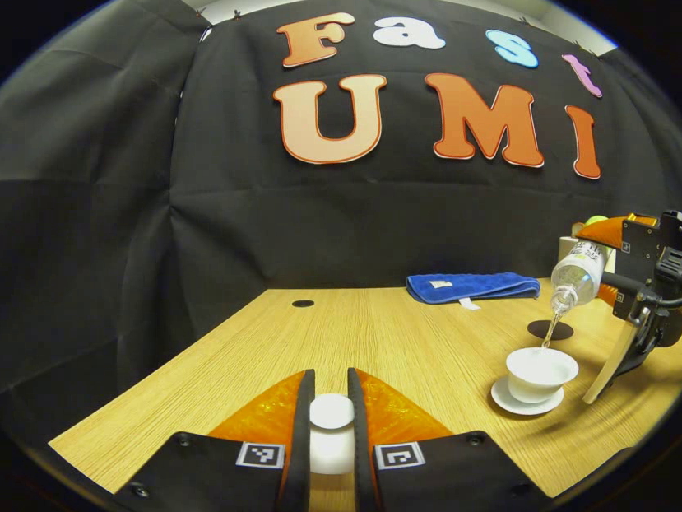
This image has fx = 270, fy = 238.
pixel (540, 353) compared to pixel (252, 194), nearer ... Pixel (540, 353).
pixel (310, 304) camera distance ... 67 centimetres.
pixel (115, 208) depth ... 42 centimetres.
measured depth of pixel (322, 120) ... 68 centimetres.
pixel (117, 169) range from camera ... 41 centimetres.
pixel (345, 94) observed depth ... 65 centimetres.
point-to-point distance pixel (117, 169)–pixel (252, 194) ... 41 centimetres.
